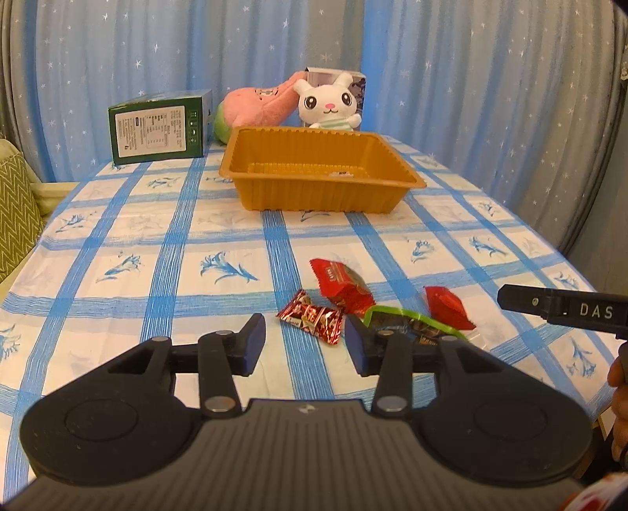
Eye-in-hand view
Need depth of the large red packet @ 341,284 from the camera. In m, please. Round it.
It's 0.23 metres away.

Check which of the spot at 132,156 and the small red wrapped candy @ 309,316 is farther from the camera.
The spot at 132,156 sits farther back.

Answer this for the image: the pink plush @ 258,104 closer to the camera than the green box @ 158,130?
No.

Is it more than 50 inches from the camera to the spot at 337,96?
No.

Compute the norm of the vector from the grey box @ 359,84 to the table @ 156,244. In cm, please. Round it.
I'd say 55 centimetres.

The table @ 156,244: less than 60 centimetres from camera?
Yes.

